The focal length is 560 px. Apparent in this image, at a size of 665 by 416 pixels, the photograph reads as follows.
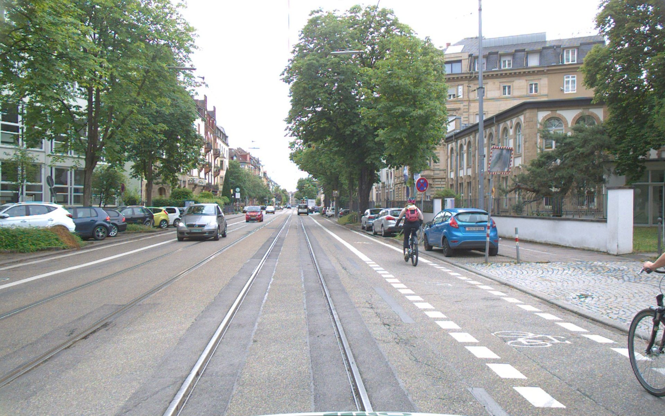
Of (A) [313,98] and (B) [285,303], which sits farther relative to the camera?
(A) [313,98]

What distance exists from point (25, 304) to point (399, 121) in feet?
66.4

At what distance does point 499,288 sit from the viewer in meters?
11.1

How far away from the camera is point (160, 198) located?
6031cm

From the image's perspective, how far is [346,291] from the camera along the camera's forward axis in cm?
1000

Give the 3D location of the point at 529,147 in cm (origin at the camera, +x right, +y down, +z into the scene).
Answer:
(1270, -361, 3717)

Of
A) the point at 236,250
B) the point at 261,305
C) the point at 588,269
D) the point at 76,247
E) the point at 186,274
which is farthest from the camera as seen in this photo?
the point at 76,247

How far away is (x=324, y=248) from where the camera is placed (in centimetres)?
2007

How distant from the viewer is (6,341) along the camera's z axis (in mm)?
6198

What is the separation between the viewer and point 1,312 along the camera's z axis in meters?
7.96

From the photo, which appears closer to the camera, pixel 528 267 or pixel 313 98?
pixel 528 267

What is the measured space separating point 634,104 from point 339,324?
2978 centimetres

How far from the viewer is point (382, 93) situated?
25699mm

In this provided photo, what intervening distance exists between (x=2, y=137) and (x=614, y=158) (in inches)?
1458

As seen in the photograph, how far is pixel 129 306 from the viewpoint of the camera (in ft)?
27.9

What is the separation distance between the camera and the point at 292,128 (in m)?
49.9

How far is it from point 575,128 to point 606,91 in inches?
135

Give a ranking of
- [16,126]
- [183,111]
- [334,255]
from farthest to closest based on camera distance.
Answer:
[183,111] > [16,126] > [334,255]

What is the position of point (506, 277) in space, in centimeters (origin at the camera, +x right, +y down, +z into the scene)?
(385, 158, 1281)

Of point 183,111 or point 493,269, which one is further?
point 183,111

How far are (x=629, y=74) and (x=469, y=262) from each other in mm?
16761

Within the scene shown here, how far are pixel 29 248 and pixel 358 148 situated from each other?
89.5ft

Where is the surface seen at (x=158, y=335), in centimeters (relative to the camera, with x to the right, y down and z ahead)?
(-210, 145, 655)
